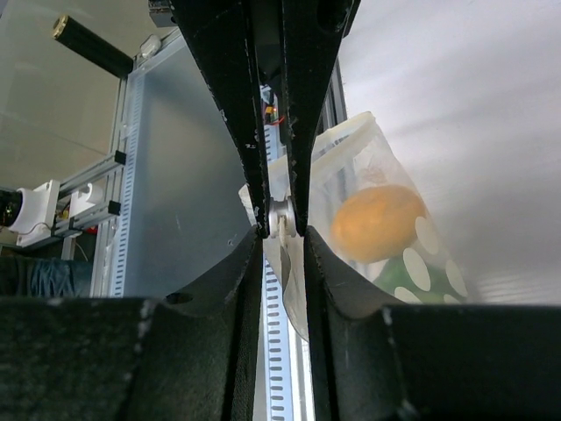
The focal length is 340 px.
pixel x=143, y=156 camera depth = 75.5 centimetres
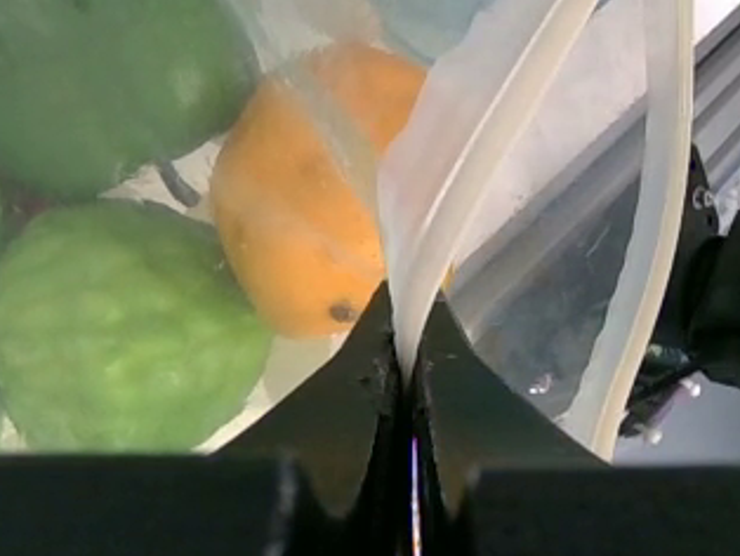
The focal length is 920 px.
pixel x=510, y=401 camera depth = 9.6 centimetres
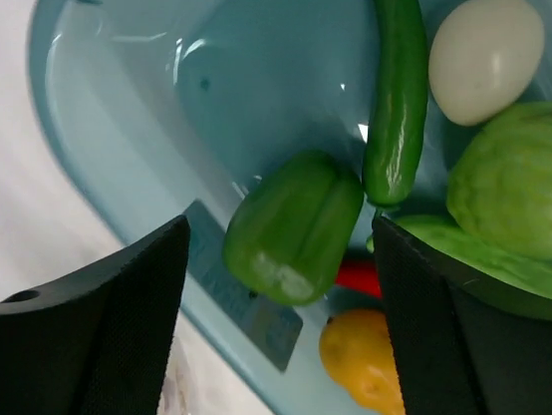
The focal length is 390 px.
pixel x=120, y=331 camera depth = 8.8 centimetres
